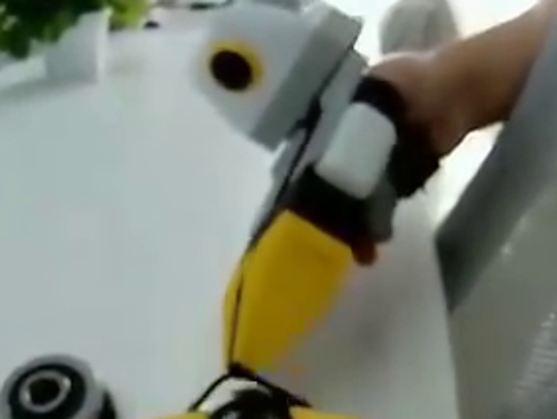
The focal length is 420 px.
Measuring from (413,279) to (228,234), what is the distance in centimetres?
11.3

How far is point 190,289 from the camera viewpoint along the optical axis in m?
0.21

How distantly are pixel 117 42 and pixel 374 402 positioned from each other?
143.4 centimetres

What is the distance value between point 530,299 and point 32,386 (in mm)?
218

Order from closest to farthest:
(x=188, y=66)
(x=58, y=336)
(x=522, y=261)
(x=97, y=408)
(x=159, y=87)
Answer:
(x=97, y=408)
(x=58, y=336)
(x=522, y=261)
(x=159, y=87)
(x=188, y=66)

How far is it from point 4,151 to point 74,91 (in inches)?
10.73

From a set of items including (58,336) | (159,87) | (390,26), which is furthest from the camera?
(390,26)

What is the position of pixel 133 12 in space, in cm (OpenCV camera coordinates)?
(-28.5, -40.0, 74.7)

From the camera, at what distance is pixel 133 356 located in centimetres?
16.6

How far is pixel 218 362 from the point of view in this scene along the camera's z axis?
16.7 centimetres

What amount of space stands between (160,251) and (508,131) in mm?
221

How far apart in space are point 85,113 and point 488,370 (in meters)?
0.53

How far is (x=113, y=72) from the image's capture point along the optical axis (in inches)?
30.32

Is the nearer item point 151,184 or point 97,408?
point 97,408

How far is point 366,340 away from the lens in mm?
180

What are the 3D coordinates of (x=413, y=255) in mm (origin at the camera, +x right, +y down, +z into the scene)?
(80, 27, 238)

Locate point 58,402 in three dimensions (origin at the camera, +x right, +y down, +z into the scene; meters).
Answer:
(-0.074, 0.066, 0.118)

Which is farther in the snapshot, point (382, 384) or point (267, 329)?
point (382, 384)

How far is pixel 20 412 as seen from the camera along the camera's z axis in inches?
4.43

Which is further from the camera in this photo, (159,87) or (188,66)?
(188,66)

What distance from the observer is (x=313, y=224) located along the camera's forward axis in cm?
14.6

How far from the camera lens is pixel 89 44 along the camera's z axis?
0.72 metres

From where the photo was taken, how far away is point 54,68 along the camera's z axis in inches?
28.65
